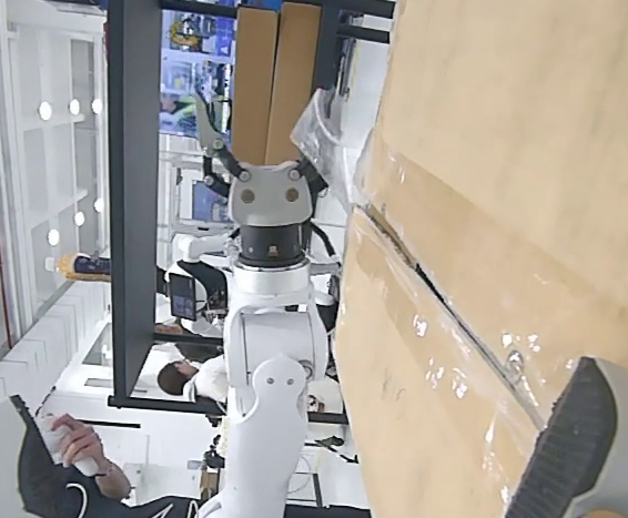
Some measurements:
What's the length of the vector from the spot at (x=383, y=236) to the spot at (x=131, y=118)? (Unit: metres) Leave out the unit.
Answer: 0.729
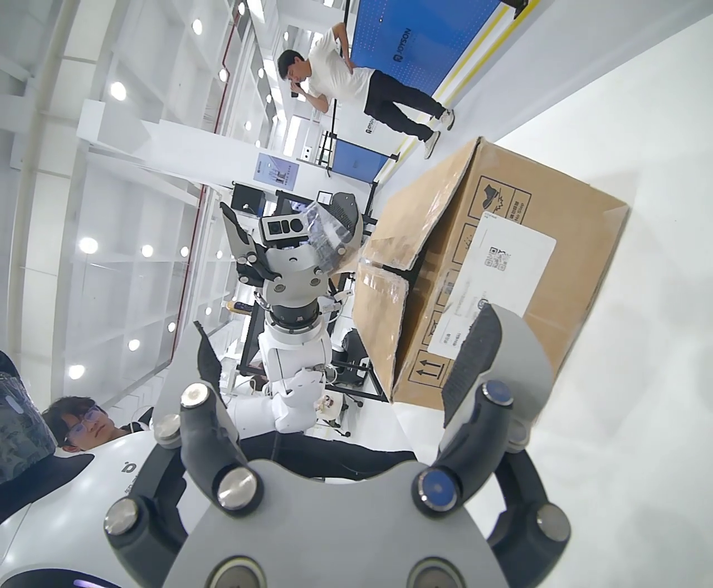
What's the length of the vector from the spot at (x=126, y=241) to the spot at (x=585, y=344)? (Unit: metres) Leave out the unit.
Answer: 5.284
